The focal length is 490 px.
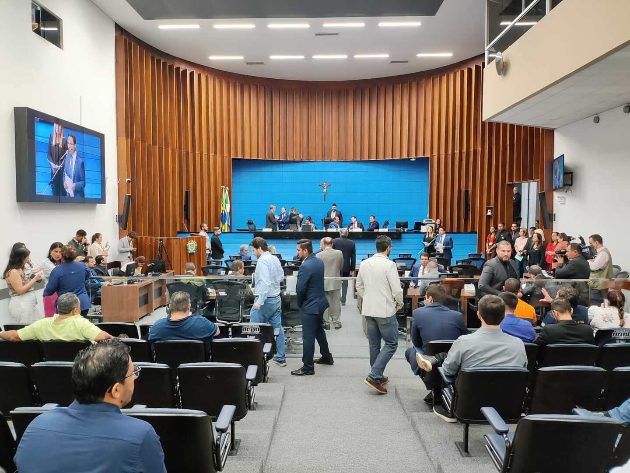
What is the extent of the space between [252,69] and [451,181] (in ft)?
24.8

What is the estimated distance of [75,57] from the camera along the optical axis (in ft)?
31.5

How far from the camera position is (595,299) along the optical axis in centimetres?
550

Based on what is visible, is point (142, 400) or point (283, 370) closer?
point (142, 400)

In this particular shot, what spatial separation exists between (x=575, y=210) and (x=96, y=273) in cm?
935

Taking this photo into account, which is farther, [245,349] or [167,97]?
[167,97]

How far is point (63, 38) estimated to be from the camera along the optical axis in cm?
912

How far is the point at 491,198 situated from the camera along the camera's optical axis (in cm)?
1463

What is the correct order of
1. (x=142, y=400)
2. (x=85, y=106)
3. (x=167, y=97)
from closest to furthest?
(x=142, y=400)
(x=85, y=106)
(x=167, y=97)

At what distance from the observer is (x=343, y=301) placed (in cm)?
571

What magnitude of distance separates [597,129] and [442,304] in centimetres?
715

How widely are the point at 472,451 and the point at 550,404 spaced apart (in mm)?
589

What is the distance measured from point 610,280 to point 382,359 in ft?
9.87

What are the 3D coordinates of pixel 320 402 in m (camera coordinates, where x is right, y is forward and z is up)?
(0.05, 4.20, -1.42)

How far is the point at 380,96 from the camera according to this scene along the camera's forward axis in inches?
684

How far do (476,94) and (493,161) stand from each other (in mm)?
2224

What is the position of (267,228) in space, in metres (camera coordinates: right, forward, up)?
(-1.50, 15.51, 0.26)

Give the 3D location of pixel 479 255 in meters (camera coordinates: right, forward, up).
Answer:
(4.20, 12.48, -0.49)

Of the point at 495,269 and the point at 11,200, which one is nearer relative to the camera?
the point at 495,269

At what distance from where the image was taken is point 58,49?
892 centimetres

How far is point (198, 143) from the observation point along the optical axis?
1570 centimetres

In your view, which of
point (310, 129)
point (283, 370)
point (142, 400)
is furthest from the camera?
point (310, 129)

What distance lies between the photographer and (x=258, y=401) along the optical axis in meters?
4.20
